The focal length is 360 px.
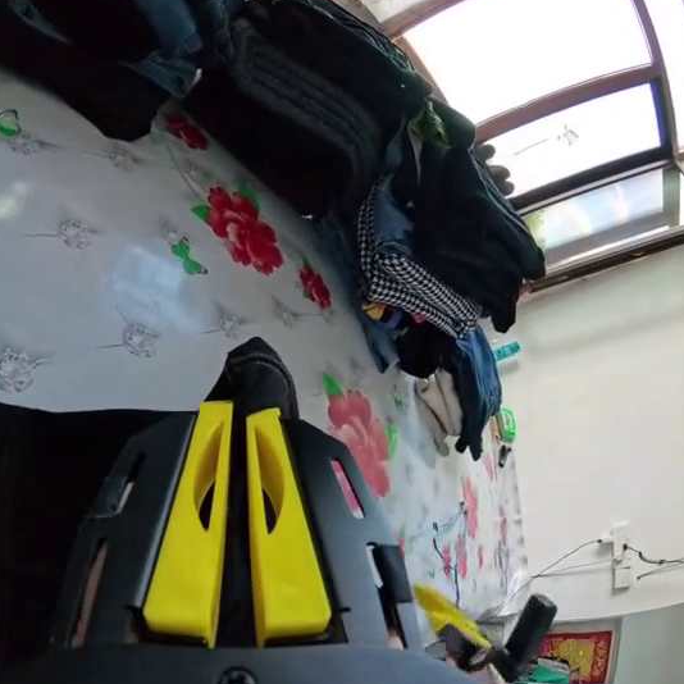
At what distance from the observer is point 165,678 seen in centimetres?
3.4

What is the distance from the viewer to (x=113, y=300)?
0.318 m

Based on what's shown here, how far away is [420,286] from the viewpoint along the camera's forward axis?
0.665m

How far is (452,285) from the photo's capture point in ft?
2.288

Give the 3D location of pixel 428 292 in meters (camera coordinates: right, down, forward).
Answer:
(0.164, -0.094, 0.685)

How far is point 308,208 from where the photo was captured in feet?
2.394

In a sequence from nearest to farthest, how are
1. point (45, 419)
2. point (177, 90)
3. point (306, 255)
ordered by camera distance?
point (45, 419)
point (177, 90)
point (306, 255)

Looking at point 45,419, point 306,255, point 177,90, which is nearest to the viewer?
point 45,419

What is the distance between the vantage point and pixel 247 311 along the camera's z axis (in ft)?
1.647

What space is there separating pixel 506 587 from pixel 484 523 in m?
0.659

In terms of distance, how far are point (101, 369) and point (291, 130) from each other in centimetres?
48.7

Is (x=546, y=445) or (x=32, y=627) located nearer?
(x=32, y=627)

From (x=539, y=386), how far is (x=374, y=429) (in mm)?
2088

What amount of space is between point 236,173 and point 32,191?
0.393 meters

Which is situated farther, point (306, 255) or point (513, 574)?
point (513, 574)

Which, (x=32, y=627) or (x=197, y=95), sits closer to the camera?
(x=32, y=627)

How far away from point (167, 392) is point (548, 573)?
2.379 meters

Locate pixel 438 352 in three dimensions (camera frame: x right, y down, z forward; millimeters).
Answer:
(236, 22, 881)

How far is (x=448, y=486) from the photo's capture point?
3.429ft

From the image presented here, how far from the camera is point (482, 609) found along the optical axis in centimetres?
113.4

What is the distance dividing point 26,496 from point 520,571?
2362 millimetres

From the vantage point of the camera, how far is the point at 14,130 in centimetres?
26.1

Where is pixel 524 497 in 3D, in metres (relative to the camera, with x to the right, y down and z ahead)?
(1.210, 0.907, 2.051)
